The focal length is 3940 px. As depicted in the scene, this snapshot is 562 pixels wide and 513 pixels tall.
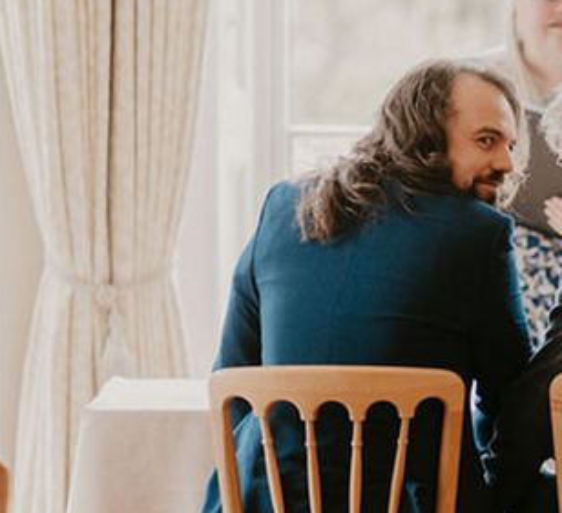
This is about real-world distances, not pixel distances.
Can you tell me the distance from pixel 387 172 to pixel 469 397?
430mm

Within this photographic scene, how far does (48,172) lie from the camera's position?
9779mm

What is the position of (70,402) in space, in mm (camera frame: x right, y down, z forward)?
(-526, 364, 9836)

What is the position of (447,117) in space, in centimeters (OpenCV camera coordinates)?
(29, -24, 677)

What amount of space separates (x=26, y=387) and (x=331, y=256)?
334cm

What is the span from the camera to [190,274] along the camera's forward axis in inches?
400

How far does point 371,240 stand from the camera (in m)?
6.71

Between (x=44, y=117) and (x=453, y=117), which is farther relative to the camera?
(x=44, y=117)

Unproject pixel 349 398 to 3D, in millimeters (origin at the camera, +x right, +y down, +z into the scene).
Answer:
(109, 227, 6271)

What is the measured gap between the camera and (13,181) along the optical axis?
394 inches

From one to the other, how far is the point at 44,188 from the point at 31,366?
18.2 inches

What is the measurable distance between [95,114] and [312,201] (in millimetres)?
3103

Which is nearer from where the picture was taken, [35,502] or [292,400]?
[292,400]

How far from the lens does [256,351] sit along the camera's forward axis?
23.4 feet

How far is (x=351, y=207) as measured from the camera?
6.75 m

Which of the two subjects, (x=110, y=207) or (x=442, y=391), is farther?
(x=110, y=207)

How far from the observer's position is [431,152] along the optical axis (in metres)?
6.81

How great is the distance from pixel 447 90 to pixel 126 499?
3.50 ft

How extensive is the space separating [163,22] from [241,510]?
3.33 metres

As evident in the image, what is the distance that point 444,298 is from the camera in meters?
6.71

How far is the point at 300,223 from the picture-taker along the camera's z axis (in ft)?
22.3
